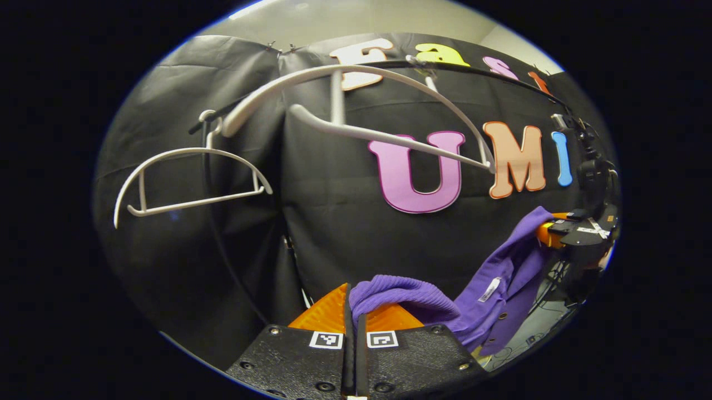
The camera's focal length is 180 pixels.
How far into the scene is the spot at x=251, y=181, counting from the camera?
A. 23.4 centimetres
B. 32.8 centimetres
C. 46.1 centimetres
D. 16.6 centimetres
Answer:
C.
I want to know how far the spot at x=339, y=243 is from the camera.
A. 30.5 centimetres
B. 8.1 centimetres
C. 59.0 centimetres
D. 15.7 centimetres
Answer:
C.
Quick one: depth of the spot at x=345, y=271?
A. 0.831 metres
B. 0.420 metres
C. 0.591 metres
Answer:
C.
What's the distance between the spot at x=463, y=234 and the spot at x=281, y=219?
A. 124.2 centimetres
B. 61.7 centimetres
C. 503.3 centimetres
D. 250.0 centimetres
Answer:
B.
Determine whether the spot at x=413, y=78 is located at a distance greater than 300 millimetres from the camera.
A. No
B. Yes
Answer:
B.
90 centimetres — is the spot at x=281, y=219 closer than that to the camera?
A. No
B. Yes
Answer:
B.
